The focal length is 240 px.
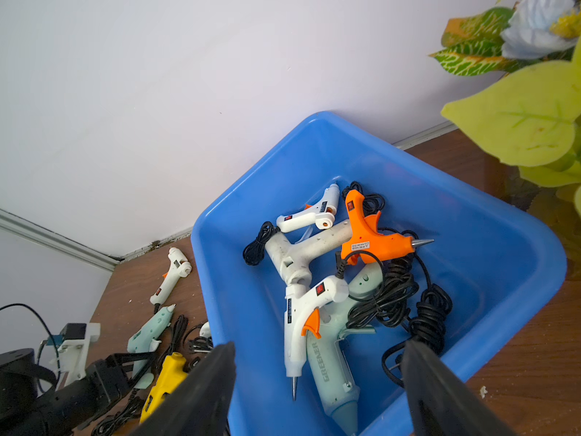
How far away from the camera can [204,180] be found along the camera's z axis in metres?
0.545

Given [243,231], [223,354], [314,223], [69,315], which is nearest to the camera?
[223,354]

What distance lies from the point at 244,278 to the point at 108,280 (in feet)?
2.212

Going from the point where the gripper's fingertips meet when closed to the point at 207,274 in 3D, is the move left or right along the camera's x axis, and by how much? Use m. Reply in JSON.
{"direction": "left", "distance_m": 0.127}

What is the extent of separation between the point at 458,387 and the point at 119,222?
0.799 m

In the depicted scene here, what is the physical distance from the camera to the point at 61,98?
42.2cm

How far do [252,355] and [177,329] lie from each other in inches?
11.34

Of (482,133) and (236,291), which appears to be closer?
(482,133)

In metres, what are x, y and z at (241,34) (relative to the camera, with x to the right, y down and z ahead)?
(-0.065, -0.233, 0.338)

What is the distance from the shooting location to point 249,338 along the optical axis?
31.8cm

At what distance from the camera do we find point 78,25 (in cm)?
34.4

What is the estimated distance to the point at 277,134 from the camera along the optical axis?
44.9cm

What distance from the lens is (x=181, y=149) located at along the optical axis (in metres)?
0.486

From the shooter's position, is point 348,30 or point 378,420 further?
point 348,30

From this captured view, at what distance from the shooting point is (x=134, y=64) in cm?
37.5

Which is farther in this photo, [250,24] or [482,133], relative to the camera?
[250,24]

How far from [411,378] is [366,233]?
263mm

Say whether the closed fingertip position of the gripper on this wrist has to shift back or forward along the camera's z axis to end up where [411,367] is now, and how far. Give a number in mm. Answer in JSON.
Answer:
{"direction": "back", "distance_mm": 18}

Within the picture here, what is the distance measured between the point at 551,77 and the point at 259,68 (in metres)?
0.344

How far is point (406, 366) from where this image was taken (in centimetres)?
8.0

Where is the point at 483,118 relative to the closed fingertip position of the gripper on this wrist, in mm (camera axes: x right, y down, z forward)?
(90, -98, 22)

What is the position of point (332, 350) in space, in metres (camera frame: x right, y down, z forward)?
(0.053, 0.150, 0.293)

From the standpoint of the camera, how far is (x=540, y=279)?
0.160 metres

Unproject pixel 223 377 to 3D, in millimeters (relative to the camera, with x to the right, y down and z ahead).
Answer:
(-21, 49, 82)

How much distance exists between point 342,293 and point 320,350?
8.1 cm

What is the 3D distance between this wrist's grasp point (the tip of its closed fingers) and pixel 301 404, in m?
0.249

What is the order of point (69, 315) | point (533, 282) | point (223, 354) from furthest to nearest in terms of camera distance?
point (69, 315) > point (533, 282) > point (223, 354)
